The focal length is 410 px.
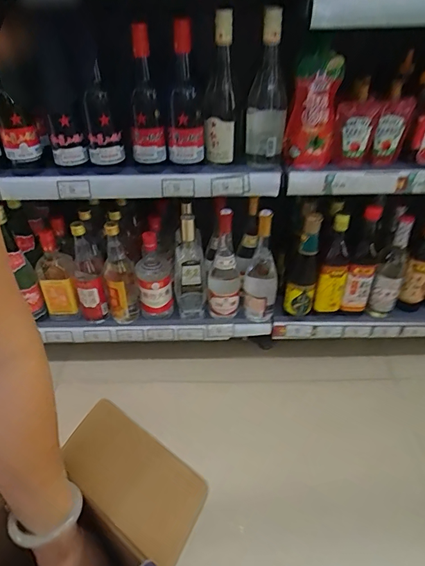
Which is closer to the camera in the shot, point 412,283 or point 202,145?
point 202,145

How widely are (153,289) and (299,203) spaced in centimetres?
36.8

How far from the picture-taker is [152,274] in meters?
0.892

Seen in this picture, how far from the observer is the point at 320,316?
3.152 ft

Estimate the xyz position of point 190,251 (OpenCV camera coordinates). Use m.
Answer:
(-0.048, -0.070, 0.894)

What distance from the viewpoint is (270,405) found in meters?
0.993

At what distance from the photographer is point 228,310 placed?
958 mm

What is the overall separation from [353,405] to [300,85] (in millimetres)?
697

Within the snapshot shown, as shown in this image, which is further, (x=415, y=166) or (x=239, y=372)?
(x=239, y=372)

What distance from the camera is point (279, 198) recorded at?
809 millimetres

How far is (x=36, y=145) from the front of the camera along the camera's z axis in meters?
0.778

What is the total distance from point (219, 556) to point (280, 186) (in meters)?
0.671

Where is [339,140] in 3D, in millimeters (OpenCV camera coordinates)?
(241, -271, 789)

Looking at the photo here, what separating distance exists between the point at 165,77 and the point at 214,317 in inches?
20.46

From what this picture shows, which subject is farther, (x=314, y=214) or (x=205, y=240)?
(x=205, y=240)

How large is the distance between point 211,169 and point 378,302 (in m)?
0.510

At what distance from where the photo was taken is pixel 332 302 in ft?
3.081

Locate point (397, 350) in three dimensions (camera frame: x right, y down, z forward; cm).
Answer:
(47.5, 17.5, 106.2)

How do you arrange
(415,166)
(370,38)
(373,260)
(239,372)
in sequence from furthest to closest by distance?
(239,372) → (373,260) → (415,166) → (370,38)

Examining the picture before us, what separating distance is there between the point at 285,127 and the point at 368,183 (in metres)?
0.197

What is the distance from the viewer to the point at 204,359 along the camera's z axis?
1.044m

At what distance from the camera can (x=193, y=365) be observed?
41.14 inches

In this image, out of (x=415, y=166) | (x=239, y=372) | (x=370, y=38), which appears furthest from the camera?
(x=239, y=372)
